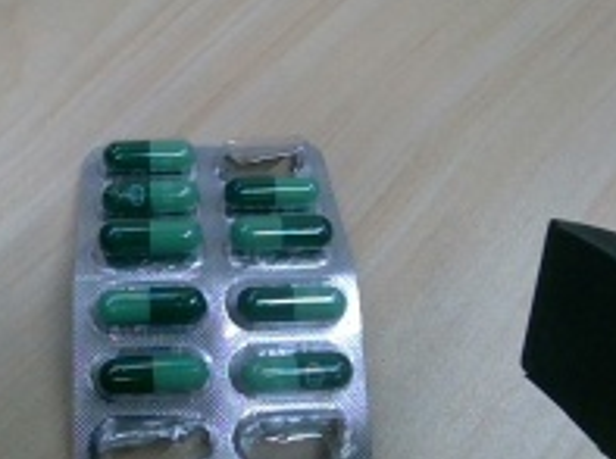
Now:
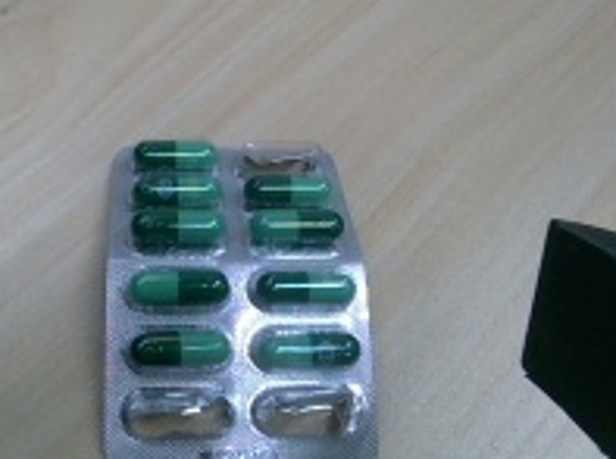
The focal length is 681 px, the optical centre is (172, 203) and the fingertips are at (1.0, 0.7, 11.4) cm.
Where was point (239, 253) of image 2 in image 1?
[219, 264]
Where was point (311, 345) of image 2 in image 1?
[297, 366]
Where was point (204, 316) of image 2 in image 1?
[180, 337]
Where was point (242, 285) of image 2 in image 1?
[221, 301]
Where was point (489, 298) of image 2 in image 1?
[495, 302]
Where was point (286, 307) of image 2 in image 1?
[270, 324]
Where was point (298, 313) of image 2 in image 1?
[283, 331]
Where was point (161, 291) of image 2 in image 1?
[131, 311]
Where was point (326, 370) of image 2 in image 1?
[314, 393]
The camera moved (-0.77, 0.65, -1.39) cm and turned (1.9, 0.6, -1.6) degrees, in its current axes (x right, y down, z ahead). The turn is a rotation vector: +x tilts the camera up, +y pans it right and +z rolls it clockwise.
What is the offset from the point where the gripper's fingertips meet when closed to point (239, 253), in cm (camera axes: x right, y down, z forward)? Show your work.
Same point in image 1: (219, 264)
Lens distortion: small
With the camera's turn undone = (219, 264) rotated by (-1.9, -0.6, 1.6) degrees = (210, 288)
Shift in y = 288 − 253 = 35 px
Pixels from centre = 288 − 203 = 85 px
Depth = (focal length × move down − pixels from centre × move ahead) ÷ shift = (681 × 0.65 − 85 × (-1.39)) ÷ 35 = (442.65 − (-118.15)) ÷ 35 = 560.8 ÷ 35 = 16.0 cm
Right of the camera = (x − centre x) × depth ÷ focal length = (239 − 172) × 16.0 ÷ 681 = 1.6 cm
Down from the camera = (y − centre y) × depth ÷ focal length = (253 − 203) × 16.0 ÷ 681 = 1.2 cm
From the fingertips = (right, down, depth) − fingertips = (1.6, 1.2, 16.0) − (1.0, 0.7, 11.4) = (0.6, 0.5, 4.6) cm
Between the fingers? no
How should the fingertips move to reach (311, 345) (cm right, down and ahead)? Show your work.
Same point in image 1: (297, 366)
Lens distortion: small
With the camera's turn undone = (297, 366) rotated by (-1.9, -0.6, 1.6) degrees = (286, 393)
Shift in y = 393 − 345 = 48 px
Pixels from centre = 393 − 203 = 190 px
Depth = (focal length × move down − pixels from centre × move ahead) ÷ shift = (681 × 0.65 − 190 × (-1.39)) ÷ 48 = (442.65 − (-264.1)) ÷ 48 = 706.75 ÷ 48 = 14.7 cm
Right of the camera = (x − centre x) × depth ÷ focal length = (311 − 172) × 14.7 ÷ 681 = 3.0 cm
Down from the camera = (y − centre y) × depth ÷ focal length = (345 − 203) × 14.7 ÷ 681 = 3.1 cm
From the fingertips = (right, down, depth) − fingertips = (3.0, 3.1, 14.7) − (1.0, 0.7, 11.4) = (2.0, 2.4, 3.3) cm
Between the fingers? no
